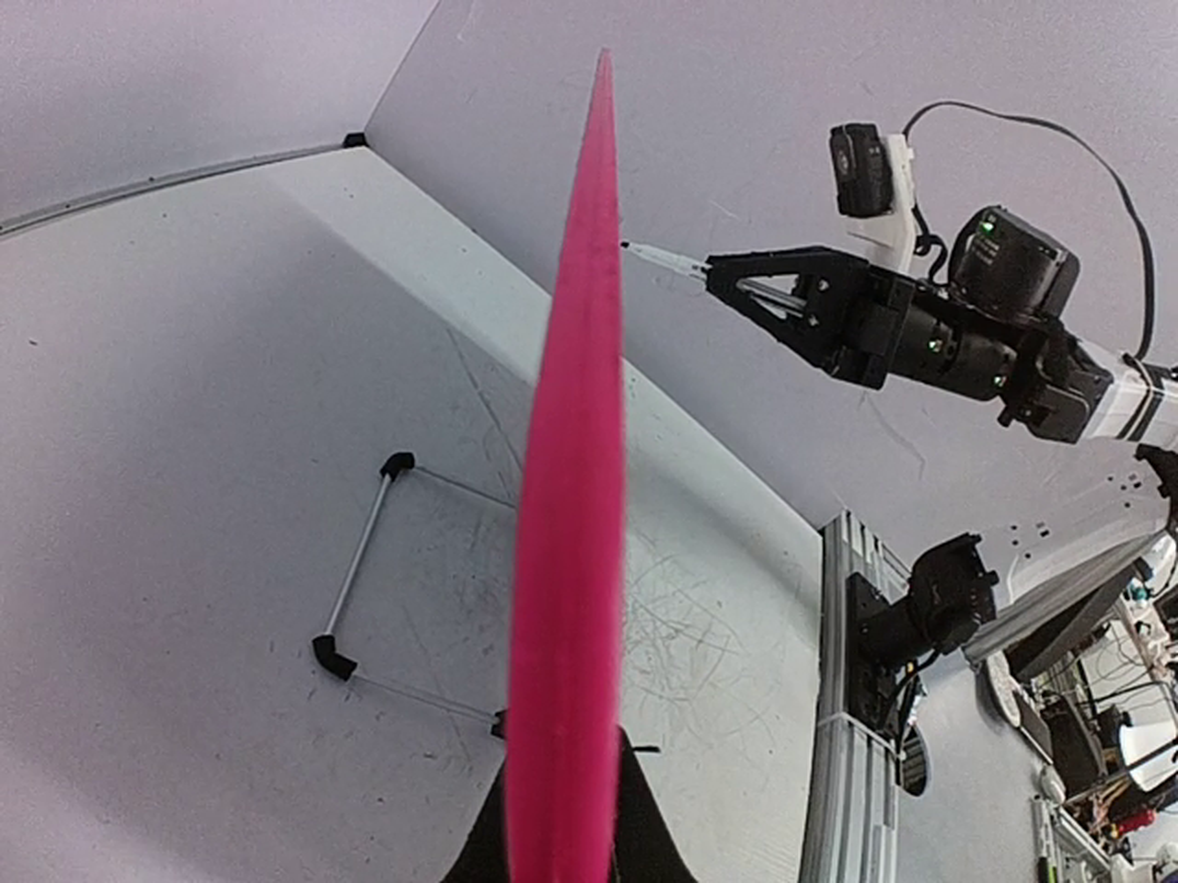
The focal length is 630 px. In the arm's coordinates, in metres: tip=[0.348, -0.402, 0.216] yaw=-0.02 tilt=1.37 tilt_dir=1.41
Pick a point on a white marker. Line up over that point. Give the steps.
White marker: at (676, 262)
Where the gripper would land: (300, 869)
Gap right in the picture ≈ 0.073 m
Gap up in the picture ≈ 0.289 m
Picture right, in the arm's axes = (cos(yaw), sin(yaw)) = (cos(-0.02), sin(-0.02)) = (1.000, -0.020)
Picture up, in the arm's axes = (-sin(yaw), cos(yaw)) = (0.020, 1.000)
Move = gap right × picture right + gap up × picture up = 0.073 × (1.000, -0.020) + 0.289 × (0.020, 1.000) = (0.079, 0.288) m
Target = tip + move = (0.348, -0.402) + (0.079, 0.288) = (0.427, -0.114) m
Distance to move = √(0.079² + 0.288²) = 0.299 m
Lined up before moving (within 0.02 m)? 0.299 ≥ 0.02, so no
